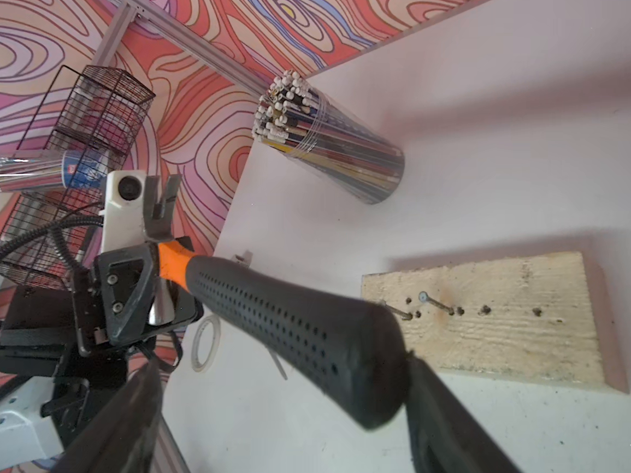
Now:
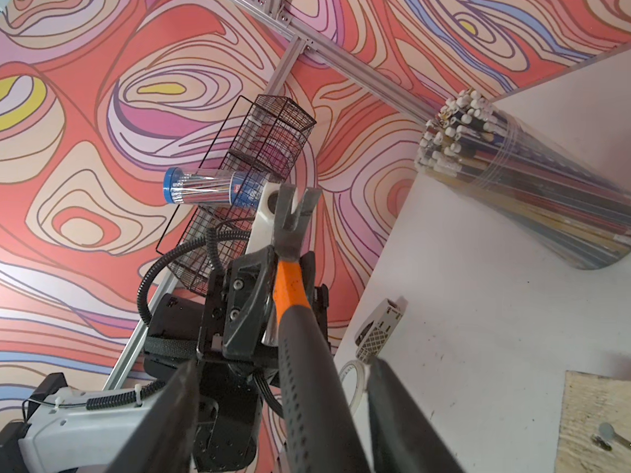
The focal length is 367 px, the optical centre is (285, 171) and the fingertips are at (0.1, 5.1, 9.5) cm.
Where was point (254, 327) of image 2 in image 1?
[143, 312]
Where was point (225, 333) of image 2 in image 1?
[110, 326]
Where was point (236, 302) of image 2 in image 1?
[117, 297]
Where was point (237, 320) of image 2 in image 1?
[124, 312]
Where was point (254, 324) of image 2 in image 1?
[143, 309]
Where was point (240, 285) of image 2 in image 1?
[115, 279]
